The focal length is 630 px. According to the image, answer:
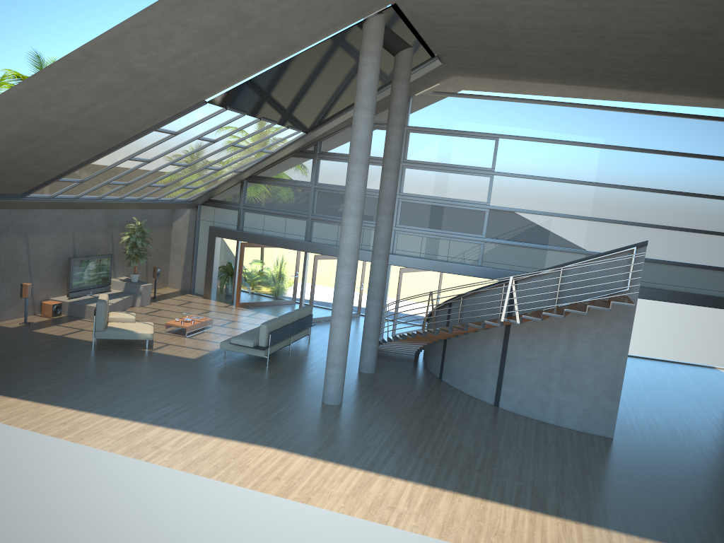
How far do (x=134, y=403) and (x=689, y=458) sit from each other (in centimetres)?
957

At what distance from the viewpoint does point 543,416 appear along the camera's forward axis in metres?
11.9

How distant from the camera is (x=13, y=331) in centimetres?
1384

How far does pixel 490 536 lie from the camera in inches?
299

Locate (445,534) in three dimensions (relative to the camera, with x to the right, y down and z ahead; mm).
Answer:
(998, 3163, 7529)

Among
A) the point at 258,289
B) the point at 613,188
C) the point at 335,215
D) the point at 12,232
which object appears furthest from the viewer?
the point at 258,289

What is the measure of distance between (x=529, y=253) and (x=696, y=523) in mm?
8970

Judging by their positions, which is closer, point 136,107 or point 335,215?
point 136,107

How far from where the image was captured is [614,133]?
16.0m

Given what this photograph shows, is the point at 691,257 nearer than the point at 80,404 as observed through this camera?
No

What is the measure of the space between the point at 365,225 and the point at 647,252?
7.45m

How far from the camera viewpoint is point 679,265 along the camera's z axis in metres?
16.1

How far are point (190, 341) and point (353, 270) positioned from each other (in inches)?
214

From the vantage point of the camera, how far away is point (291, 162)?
1828cm

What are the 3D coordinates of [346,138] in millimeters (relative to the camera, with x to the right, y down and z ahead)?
(-425, -3710, 17545)

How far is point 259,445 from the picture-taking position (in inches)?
372

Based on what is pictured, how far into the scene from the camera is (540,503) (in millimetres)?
8617

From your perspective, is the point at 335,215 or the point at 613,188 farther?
the point at 335,215

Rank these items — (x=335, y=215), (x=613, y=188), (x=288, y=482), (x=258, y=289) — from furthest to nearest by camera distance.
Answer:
(x=258, y=289) → (x=335, y=215) → (x=613, y=188) → (x=288, y=482)

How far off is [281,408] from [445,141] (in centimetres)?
895

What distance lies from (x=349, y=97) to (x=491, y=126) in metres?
4.11

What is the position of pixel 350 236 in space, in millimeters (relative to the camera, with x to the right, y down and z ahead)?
(-206, -619, 11098)

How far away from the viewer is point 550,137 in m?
16.2
